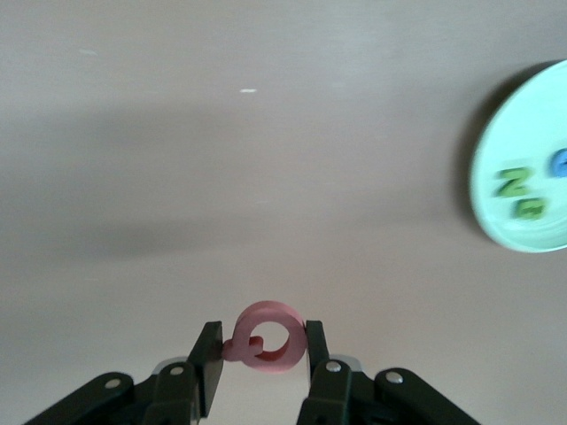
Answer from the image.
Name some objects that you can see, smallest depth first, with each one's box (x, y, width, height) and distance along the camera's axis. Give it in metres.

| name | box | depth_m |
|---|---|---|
| turquoise plate | [470, 61, 97, 191] | 0.358 |
| green letter block | [498, 167, 34, 30] | 0.358 |
| green letter block | [515, 198, 31, 22] | 0.375 |

